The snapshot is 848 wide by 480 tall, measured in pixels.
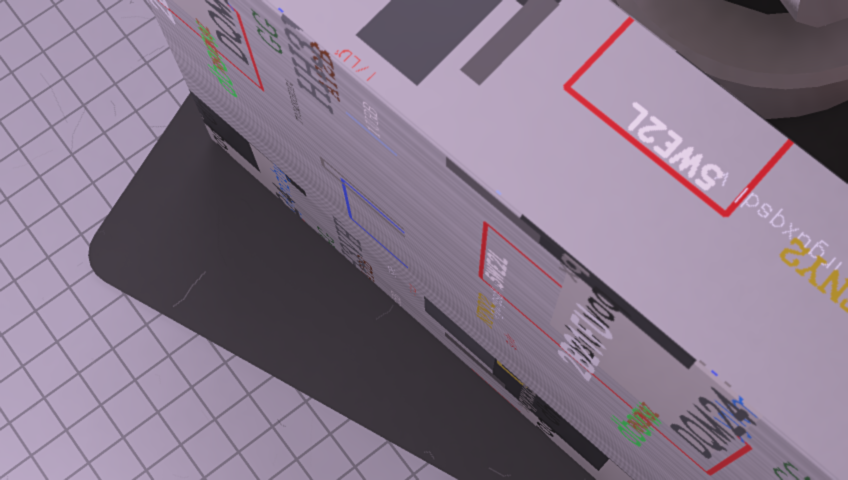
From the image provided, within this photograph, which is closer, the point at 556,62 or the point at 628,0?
the point at 556,62

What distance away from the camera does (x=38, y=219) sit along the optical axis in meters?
0.48

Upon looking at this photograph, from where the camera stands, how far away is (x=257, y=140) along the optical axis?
42.1 cm

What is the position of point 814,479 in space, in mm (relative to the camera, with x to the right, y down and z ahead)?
(84, 51, 263)

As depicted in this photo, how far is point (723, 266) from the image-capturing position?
26.9 centimetres

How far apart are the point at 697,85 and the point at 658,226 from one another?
0.04 m

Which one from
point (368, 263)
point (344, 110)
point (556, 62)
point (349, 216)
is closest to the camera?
point (556, 62)

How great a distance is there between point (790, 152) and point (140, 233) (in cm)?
27.5

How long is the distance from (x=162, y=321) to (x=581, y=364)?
0.19 meters

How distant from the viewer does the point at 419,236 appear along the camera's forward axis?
35.6 cm

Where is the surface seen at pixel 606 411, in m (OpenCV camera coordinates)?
(0.052, 0.049, 0.352)

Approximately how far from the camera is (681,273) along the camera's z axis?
0.882 feet

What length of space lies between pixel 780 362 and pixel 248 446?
23.8 centimetres

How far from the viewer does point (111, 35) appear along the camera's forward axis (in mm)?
501

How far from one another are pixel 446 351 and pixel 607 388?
0.431ft

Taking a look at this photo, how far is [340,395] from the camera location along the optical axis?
0.45m

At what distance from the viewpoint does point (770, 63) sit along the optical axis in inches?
17.84

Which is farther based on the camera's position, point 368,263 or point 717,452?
point 368,263

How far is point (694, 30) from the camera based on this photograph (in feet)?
1.50

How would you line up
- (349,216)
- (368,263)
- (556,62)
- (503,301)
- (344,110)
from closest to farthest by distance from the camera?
(556,62), (344,110), (503,301), (349,216), (368,263)

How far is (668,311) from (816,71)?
22.1 centimetres

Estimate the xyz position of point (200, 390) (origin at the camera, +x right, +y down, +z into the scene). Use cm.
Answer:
(-8.3, 5.6, 45.5)
